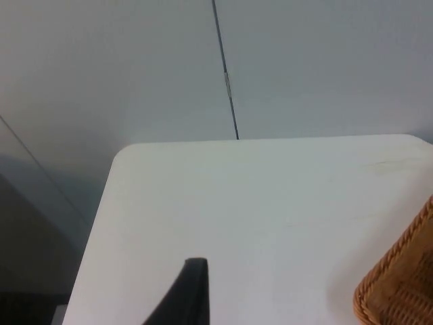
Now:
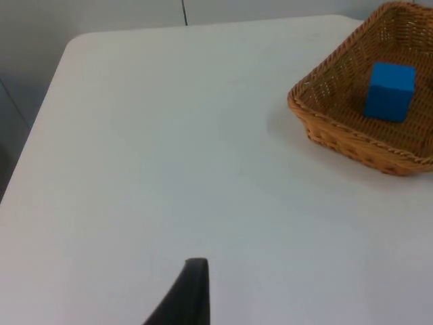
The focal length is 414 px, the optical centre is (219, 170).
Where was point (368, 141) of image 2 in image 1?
out of view
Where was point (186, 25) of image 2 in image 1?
[237, 139]
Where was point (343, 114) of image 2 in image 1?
[415, 301]
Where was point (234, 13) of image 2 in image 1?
[290, 131]
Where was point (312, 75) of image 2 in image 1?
[381, 268]
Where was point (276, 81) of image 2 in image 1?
[336, 233]
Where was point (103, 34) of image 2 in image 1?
[152, 147]
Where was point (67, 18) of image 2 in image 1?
[115, 132]
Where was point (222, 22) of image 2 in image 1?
[277, 137]
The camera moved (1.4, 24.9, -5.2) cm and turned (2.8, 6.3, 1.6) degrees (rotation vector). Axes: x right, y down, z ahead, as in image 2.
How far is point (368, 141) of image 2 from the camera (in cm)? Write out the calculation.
In image 1: out of view, so can't triangulate
Estimated depth ≈ 46.5 cm
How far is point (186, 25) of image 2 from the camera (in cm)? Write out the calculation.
In image 1: (237, 139)
Lens distortion: small
Corrected for the turn = (237, 139) rotated by (-2.8, -6.3, -1.6) degrees = (191, 159)
Parallax in y = 159 - 25 = 134 px
Pixels from centre = 159 - 170 = -11 px
Depth = (focal length · move down - pixels from centre · move ahead) / parallax = (414 · 24.9 - (-11) · (-5.2)) / 134 = (10308.6 - 57.2) / 134 = 10251.4 / 134 = 76.5 cm
